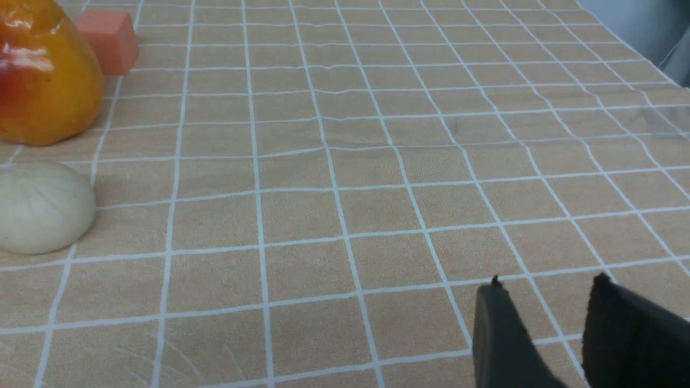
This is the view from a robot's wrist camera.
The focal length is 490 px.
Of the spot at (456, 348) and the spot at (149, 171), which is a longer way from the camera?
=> the spot at (149, 171)
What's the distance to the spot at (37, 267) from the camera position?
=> 25.0 cm
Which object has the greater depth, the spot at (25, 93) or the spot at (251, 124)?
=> the spot at (251, 124)
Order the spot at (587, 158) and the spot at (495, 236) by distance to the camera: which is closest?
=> the spot at (495, 236)
